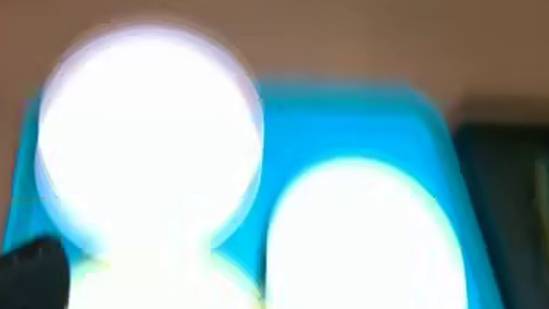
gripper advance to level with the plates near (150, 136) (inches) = 12.6
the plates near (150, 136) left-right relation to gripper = left
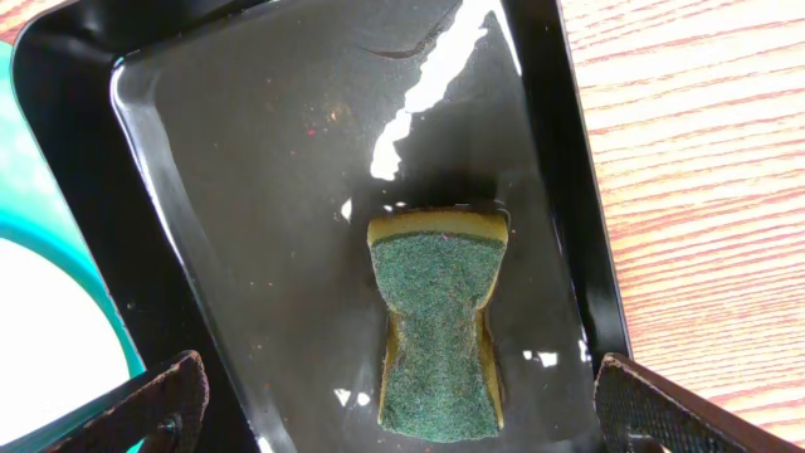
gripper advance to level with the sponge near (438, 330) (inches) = 2.2
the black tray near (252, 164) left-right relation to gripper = left
